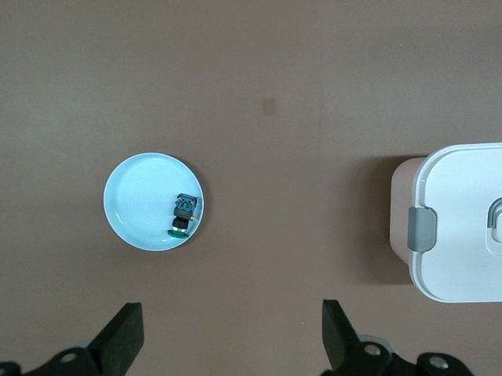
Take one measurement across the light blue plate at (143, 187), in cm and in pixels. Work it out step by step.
True size ≈ 18.3 cm
Opposite edges: (119, 236), (187, 168)
Apparent size = √((187 − 119)² + (236 − 168)²) = 96 px
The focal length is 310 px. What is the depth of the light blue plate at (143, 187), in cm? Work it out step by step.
Distance from the camera = focal length × true size / apparent size = 310 × 18.3 / 96 = 59.1 cm
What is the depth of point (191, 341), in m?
0.61
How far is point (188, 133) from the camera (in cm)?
55.9
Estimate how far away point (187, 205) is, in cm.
55.2
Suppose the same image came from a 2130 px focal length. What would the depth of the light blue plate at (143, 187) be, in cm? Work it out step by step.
Distance from the camera = focal length × true size / apparent size = 2130 × 18.3 / 96 = 406.0 cm
